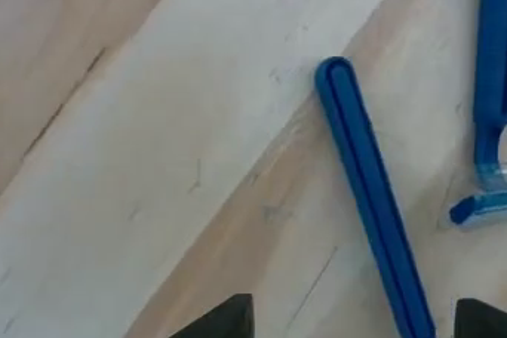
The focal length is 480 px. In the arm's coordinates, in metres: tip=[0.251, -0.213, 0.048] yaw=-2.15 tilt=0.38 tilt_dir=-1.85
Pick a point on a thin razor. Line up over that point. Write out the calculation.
Thin razor: at (386, 272)
Where the gripper would land: (299, 267)
Gap right in the image ≈ 0.023 m
Gap up in the image ≈ 0.000 m
Image right, in the arm's axes = (cos(yaw), sin(yaw)) = (cos(-2.15), sin(-2.15)) = (-0.547, -0.837)
Image up, in the arm's axes = (-sin(yaw), cos(yaw)) = (0.837, -0.547)
Move = gap right · image right + gap up · image up = 0.023 · (-0.547, -0.837) + 0.000 · (0.837, -0.547) = (-0.013, -0.019) m
Target = tip + move = (0.251, -0.213) + (-0.013, -0.019) = (0.238, -0.232) m
Distance to move = √((-0.013)² + (-0.019)²) = 0.023 m
Lined up already (within 0.02 m)? 0.023 ≥ 0.02, so no
